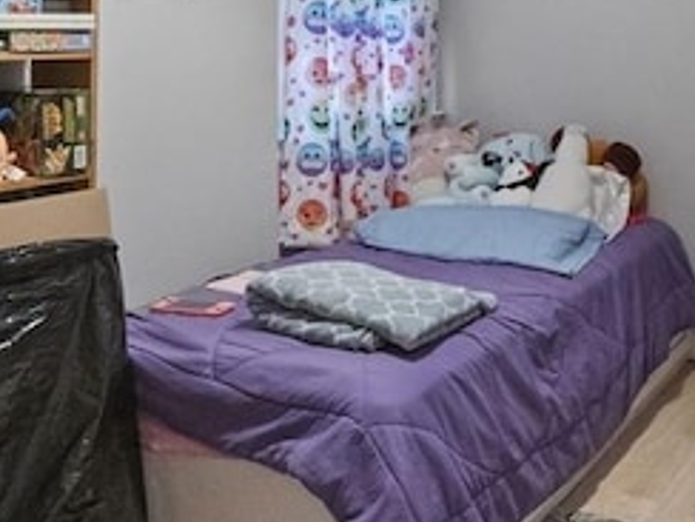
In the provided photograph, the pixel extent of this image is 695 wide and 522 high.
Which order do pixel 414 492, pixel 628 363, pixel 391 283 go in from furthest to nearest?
pixel 628 363, pixel 391 283, pixel 414 492

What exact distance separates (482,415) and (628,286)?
3.33ft

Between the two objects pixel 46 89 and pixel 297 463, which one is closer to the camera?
pixel 297 463

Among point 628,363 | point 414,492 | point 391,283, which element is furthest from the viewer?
point 628,363

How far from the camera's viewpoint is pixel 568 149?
3345 mm

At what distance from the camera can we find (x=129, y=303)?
9.60ft

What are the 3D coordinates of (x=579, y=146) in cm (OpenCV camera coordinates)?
(87, -42, 336)

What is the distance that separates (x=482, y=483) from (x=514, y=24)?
2302 mm

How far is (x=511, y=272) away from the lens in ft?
9.09

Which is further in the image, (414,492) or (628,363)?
(628,363)

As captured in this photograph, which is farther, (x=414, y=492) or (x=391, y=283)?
(x=391, y=283)

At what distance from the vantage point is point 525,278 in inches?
106

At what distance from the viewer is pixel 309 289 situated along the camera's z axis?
89.2 inches

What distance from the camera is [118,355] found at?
2.18m

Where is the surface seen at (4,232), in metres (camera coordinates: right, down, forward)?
(-0.74, -0.08, 2.23)

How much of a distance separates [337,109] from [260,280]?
4.30 feet

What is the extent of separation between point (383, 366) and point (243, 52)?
4.92 ft

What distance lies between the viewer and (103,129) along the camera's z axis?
2754 millimetres

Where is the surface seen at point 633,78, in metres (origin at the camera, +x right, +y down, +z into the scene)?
(1.13, -0.71, 3.48)

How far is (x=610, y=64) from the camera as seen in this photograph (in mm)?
3535

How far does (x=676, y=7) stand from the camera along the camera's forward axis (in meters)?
3.33

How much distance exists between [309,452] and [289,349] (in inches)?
11.8

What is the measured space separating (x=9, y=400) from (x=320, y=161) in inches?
65.8
